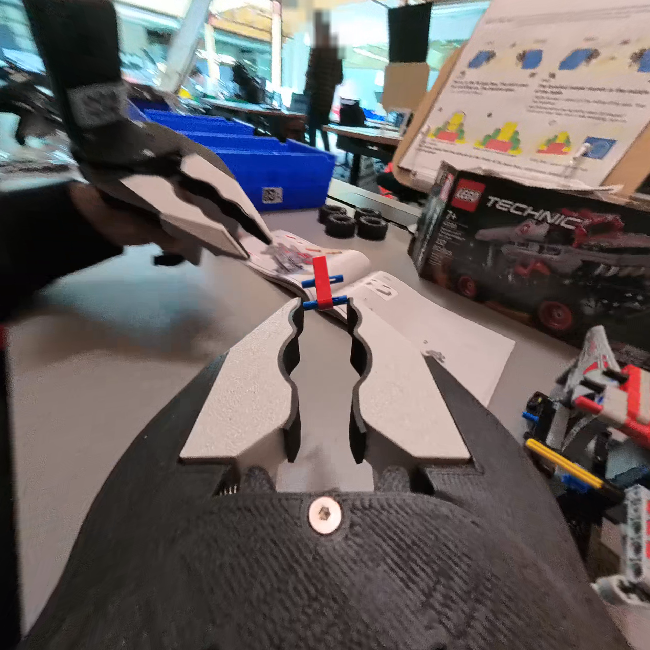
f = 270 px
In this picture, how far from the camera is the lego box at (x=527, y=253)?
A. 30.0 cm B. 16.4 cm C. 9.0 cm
A
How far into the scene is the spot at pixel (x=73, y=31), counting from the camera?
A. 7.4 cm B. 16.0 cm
B
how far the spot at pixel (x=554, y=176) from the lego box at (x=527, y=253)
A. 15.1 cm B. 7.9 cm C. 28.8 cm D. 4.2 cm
A
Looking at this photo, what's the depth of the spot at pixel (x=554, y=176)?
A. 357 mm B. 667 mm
A
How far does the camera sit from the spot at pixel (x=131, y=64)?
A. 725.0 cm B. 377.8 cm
B
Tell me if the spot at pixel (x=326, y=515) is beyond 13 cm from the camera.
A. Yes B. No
B
